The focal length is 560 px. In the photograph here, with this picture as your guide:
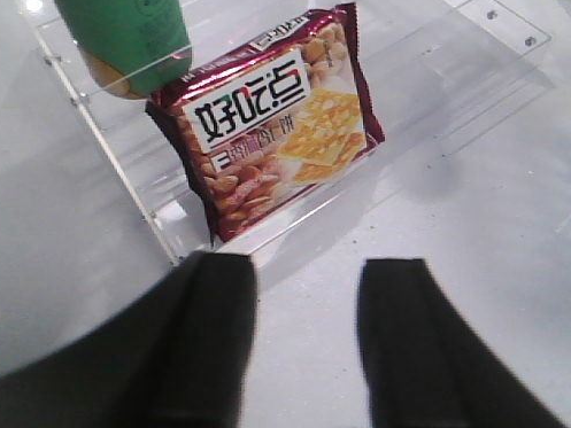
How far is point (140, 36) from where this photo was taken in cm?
31.7

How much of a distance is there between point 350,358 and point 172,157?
8.36 inches

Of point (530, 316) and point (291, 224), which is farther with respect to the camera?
point (291, 224)

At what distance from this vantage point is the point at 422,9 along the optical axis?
0.524 m

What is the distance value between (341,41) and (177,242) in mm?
184

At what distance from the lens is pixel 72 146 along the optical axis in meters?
0.476

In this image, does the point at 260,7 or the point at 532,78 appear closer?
the point at 532,78

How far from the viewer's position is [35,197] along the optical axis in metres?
0.452

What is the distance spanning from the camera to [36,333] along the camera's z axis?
1.291ft

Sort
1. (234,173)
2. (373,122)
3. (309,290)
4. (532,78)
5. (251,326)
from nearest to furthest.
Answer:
(251,326), (234,173), (309,290), (373,122), (532,78)

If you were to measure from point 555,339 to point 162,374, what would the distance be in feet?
1.101

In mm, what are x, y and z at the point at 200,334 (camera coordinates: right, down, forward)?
(-13, 19, 91)

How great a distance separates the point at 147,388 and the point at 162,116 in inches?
10.34

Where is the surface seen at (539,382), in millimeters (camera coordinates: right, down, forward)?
(153, 101, 344)

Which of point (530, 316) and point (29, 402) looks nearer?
point (29, 402)

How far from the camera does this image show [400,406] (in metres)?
0.073

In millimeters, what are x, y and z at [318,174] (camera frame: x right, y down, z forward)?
(24, -28, 401)

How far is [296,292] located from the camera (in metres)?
0.388

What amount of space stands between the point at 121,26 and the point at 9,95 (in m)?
0.257

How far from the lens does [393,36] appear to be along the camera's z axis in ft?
1.671

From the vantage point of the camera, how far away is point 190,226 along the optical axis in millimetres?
421

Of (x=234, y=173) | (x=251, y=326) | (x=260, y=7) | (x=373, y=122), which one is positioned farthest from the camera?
(x=260, y=7)

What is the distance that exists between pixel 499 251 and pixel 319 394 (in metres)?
0.155
